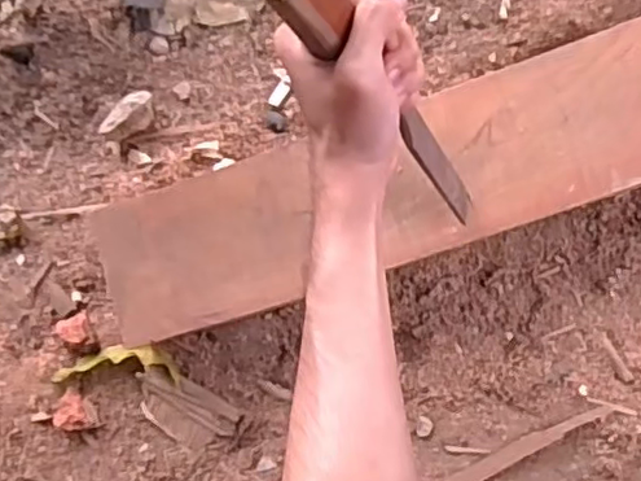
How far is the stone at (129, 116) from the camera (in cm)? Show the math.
Endpoints: (96, 131), (155, 103)
Real span ~ 5.6 cm
Span in pixels = sqrt((155 - 96)**2 + (131 - 103)**2) = 65 px
Focal length ~ 780 px
Depth = focal length * real span / span in pixels = 780 * 5.6 / 65 = 67.2 cm
